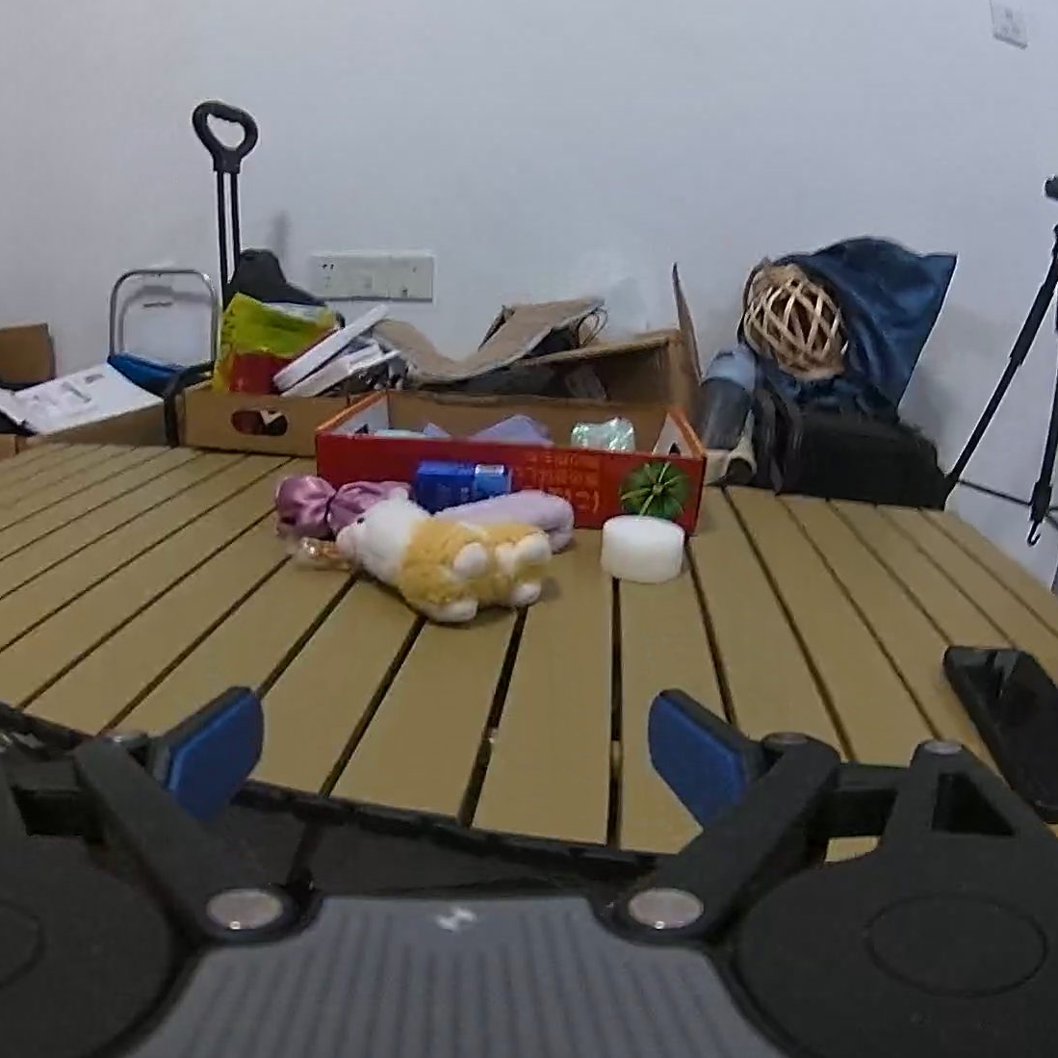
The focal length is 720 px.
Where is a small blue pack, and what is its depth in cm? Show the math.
Location: (461, 481)
Edge pixels: (412, 486), (511, 486)
Span in pixels = 511 - 412 = 99 px
True span ≈ 7.7 cm
Depth = focal length · true span / span in pixels = 720 · 7.7 / 99 = 56.0 cm
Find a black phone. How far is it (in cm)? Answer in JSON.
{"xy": [1029, 727], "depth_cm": 27.9}
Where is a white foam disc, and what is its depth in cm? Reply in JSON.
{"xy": [641, 549], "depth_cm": 47.9}
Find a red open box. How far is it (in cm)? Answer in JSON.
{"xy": [514, 462], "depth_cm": 56.7}
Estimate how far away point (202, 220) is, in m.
1.33
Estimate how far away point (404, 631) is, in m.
0.41
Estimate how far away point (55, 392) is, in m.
1.15
